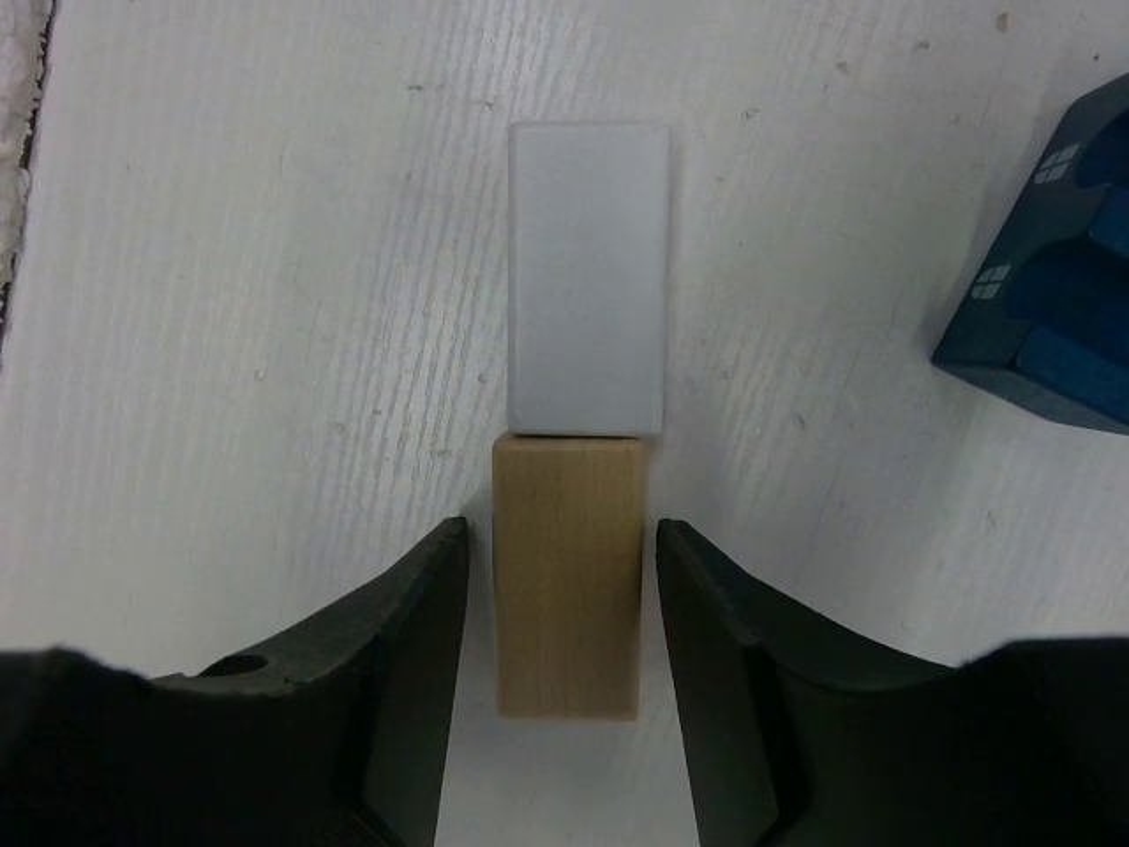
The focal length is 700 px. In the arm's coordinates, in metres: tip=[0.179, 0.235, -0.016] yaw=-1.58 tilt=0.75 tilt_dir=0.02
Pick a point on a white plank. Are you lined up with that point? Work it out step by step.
White plank: at (253, 380)
Going straight down, the gripper lands at: (572, 518)
Offset right in the picture ~ -0.067 m
Offset up in the picture ~ 0.030 m
Picture right, in the arm's axes = (cos(yaw), sin(yaw)) = (cos(-1.58), sin(-1.58)) = (-0.009, -1.000)
Picture up, in the arm's axes = (-sin(yaw), cos(yaw)) = (1.000, -0.009)
Move = offset right * picture right + offset up * picture up = -0.067 * (-0.009, -1.000) + 0.030 * (1.000, -0.009) = (0.031, 0.067) m
Goal = tip + move = (0.179, 0.235) + (0.031, 0.067) = (0.210, 0.302) m
Distance to move = sqrt(0.031**2 + 0.067**2) = 0.074 m
Lined up (within 0.02 m)? 0.074 >= 0.02, so no
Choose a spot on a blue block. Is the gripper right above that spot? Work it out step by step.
Blue block: at (1036, 334)
Going straight down, the gripper lands at: (572, 518)
Offset right in the picture ~ 0.078 m
Offset up in the picture ~ 0.040 m
Picture right, in the arm's axes = (cos(yaw), sin(yaw)) = (cos(-1.58), sin(-1.58)) = (-0.009, -1.000)
Picture up, in the arm's axes = (-sin(yaw), cos(yaw)) = (1.000, -0.009)
Move = offset right * picture right + offset up * picture up = 0.078 * (-0.009, -1.000) + 0.040 * (1.000, -0.009) = (0.039, -0.078) m
Goal = tip + move = (0.179, 0.235) + (0.039, -0.078) = (0.218, 0.157) m
Distance to move = sqrt(0.039**2 + (-0.078)**2) = 0.087 m
Lined up (within 0.02 m)? 0.087 >= 0.02, so no
